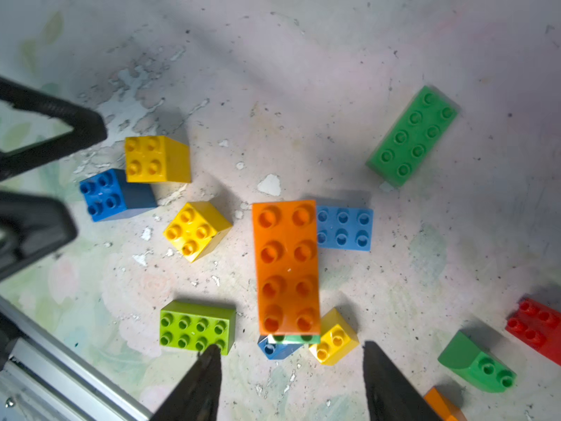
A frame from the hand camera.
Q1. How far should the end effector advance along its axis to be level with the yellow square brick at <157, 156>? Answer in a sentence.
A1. In the gripper's forward direction, the gap from the tips to the yellow square brick at <157, 156> measures 118 mm.

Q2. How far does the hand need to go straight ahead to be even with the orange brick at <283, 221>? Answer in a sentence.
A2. The approach-axis offset between the TCP and the orange brick at <283, 221> is 39 mm.

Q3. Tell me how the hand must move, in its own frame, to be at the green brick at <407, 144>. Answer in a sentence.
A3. Using the gripper's own axes, the move from the fingertips to the green brick at <407, 144> is 92 mm to the right, 54 mm up and 126 mm forward.

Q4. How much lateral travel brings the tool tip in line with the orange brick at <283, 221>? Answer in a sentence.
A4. For the fingers to line up with the orange brick at <283, 221>, the hand should shift 2 mm to the left.

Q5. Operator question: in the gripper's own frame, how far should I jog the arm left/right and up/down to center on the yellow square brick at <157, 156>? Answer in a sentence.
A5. In the gripper frame, pointing the fingers straight at the yellow square brick at <157, 156> calls for a shift of 100 mm to the left and 46 mm up.

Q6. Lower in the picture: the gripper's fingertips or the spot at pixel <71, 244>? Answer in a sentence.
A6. The gripper's fingertips are lower in the picture.

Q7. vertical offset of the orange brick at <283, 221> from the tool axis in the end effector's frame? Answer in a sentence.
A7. The TCP, moving up or down in the end effector's frame to center on the orange brick at <283, 221>, needs to go 35 mm up.

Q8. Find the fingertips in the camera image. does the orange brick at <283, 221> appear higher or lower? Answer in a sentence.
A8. In the camera image, the orange brick at <283, 221> appears higher than the fingertips.

